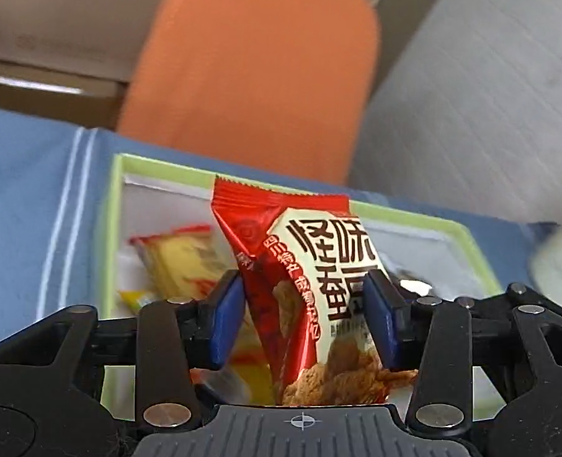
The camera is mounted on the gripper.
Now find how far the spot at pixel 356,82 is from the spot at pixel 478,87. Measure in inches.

About 12.4 inches, straight-line.

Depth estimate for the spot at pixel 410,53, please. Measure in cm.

104.2 centimeters or so.

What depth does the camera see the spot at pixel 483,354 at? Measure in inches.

Approximately 3.7 inches.

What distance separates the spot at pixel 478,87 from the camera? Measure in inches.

Depth: 33.1 inches.

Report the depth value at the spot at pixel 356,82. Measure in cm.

Around 70.2 centimeters.

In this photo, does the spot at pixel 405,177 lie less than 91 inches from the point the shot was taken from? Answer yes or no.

Yes.

